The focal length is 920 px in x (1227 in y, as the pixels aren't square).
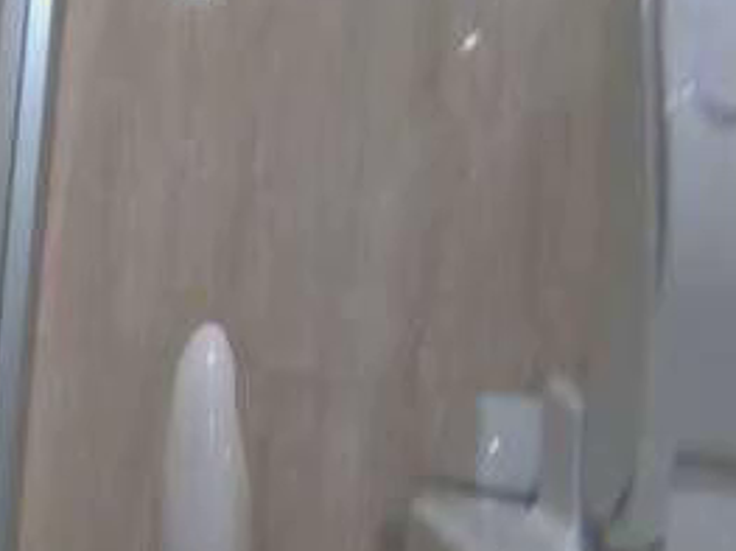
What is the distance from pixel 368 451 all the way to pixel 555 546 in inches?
11.20

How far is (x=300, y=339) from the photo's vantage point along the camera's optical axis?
0.867 meters

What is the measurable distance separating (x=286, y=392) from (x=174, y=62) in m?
0.268

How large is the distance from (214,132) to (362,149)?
5.71 inches

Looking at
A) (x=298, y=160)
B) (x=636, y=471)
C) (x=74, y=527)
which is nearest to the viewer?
(x=636, y=471)

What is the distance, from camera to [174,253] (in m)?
0.858

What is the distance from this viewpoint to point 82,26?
87.8 centimetres

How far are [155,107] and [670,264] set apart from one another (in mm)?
502

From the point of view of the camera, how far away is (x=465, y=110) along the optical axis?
0.945 meters

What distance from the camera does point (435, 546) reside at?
566 millimetres

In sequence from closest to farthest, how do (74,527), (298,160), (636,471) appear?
(636,471) → (74,527) → (298,160)

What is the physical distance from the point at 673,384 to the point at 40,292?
551 millimetres

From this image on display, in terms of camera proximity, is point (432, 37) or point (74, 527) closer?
point (74, 527)

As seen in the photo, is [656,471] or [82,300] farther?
[82,300]

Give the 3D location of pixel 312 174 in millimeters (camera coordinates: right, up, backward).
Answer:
(-59, 73, -899)

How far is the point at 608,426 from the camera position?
58.7cm

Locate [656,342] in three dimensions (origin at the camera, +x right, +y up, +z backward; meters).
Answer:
(0.159, -0.030, -0.564)

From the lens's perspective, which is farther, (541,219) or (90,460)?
(541,219)

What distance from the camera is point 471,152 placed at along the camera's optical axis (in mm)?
941

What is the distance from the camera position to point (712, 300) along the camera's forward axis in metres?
0.570

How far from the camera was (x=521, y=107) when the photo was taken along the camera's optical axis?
0.960m

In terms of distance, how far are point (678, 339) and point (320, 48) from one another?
0.464m

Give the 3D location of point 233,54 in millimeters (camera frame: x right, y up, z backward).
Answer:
(-136, 163, -903)
